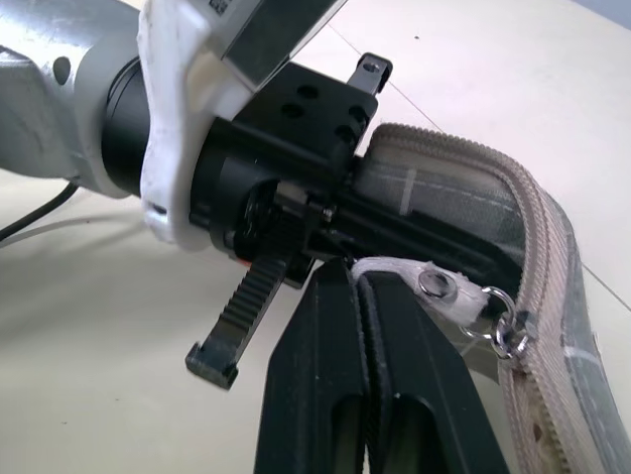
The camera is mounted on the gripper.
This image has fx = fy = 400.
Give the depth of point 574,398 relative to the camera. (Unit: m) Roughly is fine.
0.08 meters
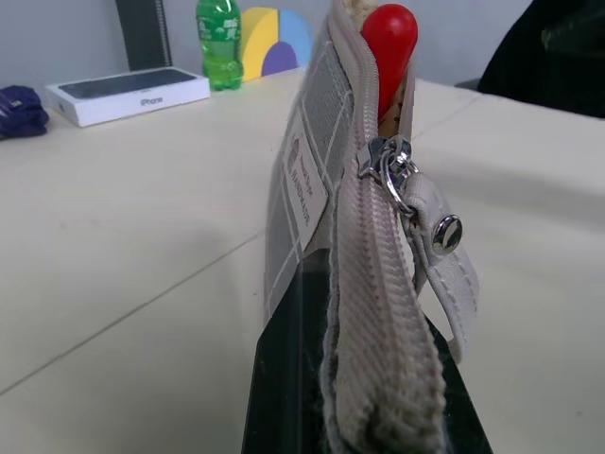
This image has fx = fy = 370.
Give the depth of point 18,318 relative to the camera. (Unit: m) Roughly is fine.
0.20 meters
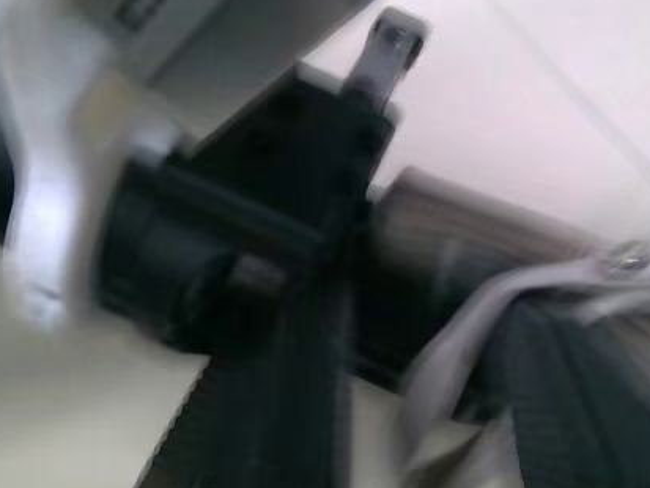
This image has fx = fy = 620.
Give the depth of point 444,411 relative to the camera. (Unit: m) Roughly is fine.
0.10 meters
